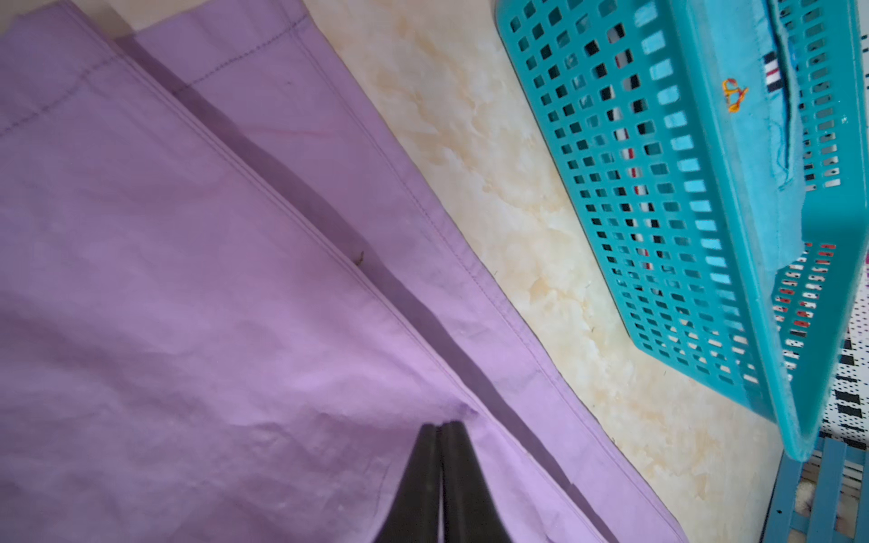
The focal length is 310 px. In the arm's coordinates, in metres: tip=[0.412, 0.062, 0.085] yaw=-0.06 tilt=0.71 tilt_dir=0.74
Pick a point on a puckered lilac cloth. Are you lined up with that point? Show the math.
Puckered lilac cloth: at (227, 376)
Going straight down, the gripper lands at: (370, 379)
Offset right in the image ≈ -0.058 m
Offset up in the image ≈ 0.013 m
Image right, in the arm's axes = (cos(yaw), sin(yaw)) = (cos(-0.06), sin(-0.06)) = (0.998, -0.060)
Image up, in the arm's axes = (-sin(yaw), cos(yaw)) = (0.060, 0.998)
Move = offset right × image right + offset up × image up = -0.058 × (0.998, -0.060) + 0.013 × (0.060, 0.998) = (-0.057, 0.016) m
Target = tip + move = (0.412, 0.062) + (-0.057, 0.016) = (0.355, 0.078) m
Length of the move = √((-0.057)² + 0.016²) = 0.059 m
Lined up (within 0.02 m)? 0.059 ≥ 0.02, so no
